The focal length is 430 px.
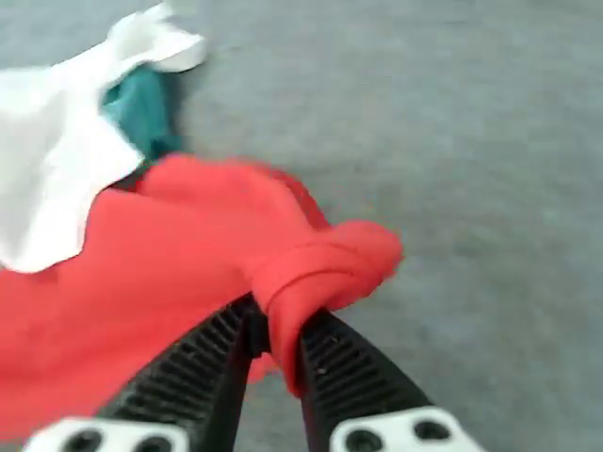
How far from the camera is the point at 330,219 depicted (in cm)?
33.3

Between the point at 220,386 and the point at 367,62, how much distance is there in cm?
33.2

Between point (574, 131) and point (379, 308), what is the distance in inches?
8.42

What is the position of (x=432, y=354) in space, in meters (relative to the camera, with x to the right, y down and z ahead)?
(0.101, 0.095, 0.308)

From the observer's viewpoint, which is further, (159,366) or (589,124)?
(589,124)

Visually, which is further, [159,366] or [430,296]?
[430,296]

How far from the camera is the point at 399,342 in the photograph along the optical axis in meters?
0.311

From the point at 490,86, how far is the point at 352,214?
16.0 centimetres

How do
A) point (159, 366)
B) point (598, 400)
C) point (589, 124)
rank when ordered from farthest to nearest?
1. point (589, 124)
2. point (598, 400)
3. point (159, 366)

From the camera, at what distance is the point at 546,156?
0.340 m

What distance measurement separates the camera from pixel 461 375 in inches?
12.00

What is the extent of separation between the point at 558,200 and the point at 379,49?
0.188m

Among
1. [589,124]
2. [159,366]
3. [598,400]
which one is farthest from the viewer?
[589,124]

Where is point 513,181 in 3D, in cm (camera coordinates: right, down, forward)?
(17.3, -3.1, 33.6)

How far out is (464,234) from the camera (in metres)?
0.327

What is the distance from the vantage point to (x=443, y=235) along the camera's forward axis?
32.7cm

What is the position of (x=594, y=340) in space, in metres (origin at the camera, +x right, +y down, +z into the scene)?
(0.217, 0.085, 0.307)

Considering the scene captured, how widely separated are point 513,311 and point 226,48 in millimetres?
310

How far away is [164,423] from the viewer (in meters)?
0.078

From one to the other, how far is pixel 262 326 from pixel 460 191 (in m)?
0.260

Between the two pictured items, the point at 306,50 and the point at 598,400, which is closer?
the point at 598,400

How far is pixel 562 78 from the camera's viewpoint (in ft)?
1.167

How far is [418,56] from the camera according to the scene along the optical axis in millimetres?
364
